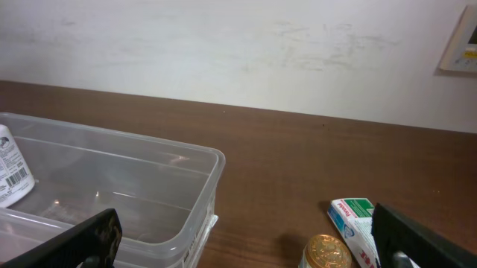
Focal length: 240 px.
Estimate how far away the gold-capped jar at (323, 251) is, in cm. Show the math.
True size ≈ 4.2 cm
Edges: (303, 251), (349, 251)
Size in pixels = 349 - 303 = 46 px
Distance from the camera = focal length · true size / size in pixels = 240 · 4.2 / 46 = 21.9 cm
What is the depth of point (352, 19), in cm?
51.2
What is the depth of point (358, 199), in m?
0.314
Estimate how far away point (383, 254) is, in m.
0.085
